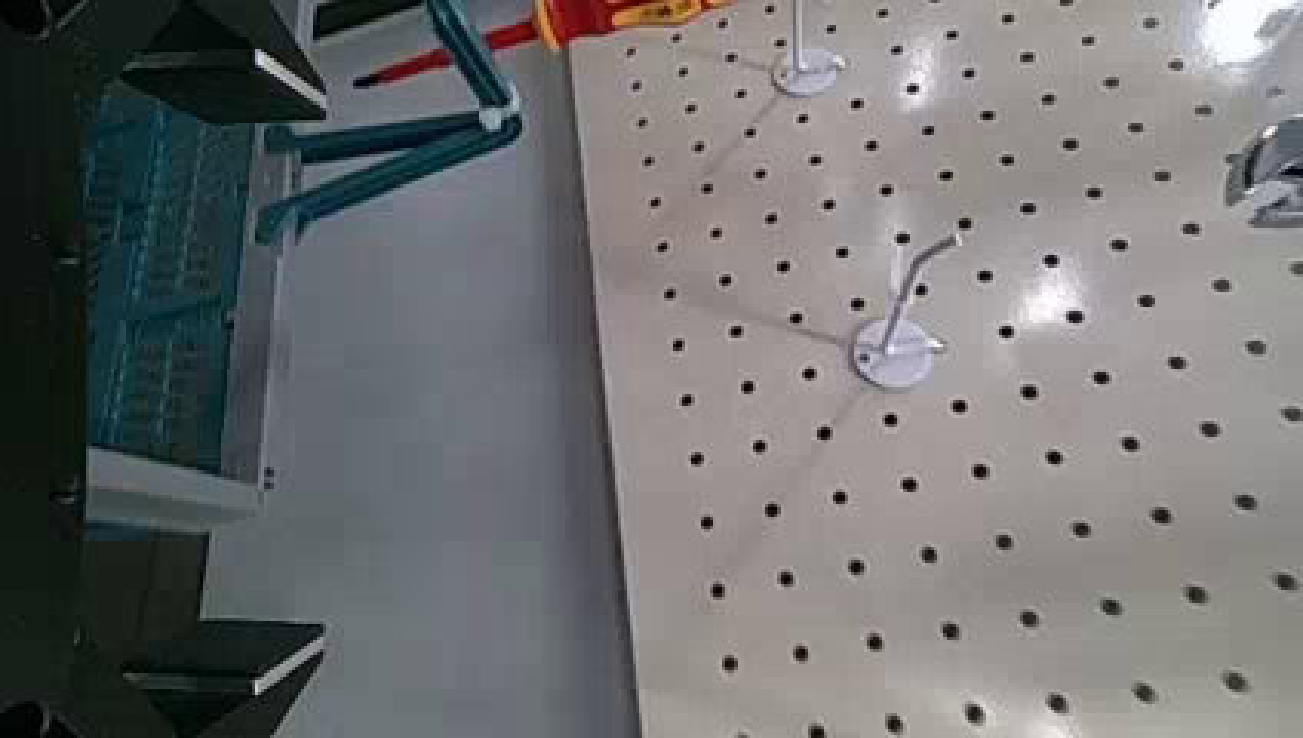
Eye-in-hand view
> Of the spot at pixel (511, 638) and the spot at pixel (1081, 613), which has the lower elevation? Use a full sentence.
Of the spot at pixel (511, 638) and the spot at pixel (1081, 613), the spot at pixel (511, 638) is lower.
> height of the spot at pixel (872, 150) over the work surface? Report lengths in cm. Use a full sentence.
The spot at pixel (872, 150) is 2.7 cm above the work surface.
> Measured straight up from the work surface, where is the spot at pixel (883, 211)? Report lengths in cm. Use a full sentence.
Measured up from the work surface, the spot at pixel (883, 211) is at 2.7 cm.
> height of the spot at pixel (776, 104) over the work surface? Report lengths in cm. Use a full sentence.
Measured up from the work surface, the spot at pixel (776, 104) is at 2.7 cm.
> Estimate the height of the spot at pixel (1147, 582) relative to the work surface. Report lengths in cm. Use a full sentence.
Relative to the work surface, the height of the spot at pixel (1147, 582) is 2.5 cm.
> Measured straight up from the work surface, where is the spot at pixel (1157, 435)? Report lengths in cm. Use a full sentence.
Relative to the work surface, the height of the spot at pixel (1157, 435) is 2.5 cm.
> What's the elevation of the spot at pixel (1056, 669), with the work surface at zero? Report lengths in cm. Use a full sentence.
Measured up from the work surface, the spot at pixel (1056, 669) is at 2.5 cm.
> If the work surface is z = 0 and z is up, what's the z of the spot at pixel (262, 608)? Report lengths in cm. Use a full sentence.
Relative to the work surface, the height of the spot at pixel (262, 608) is 0.0 cm.
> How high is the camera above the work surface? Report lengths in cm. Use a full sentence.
The lens's height over the work surface is 31.9 cm.
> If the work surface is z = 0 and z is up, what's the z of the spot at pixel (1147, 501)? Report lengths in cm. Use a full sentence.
The spot at pixel (1147, 501) is 2.6 cm above the work surface.
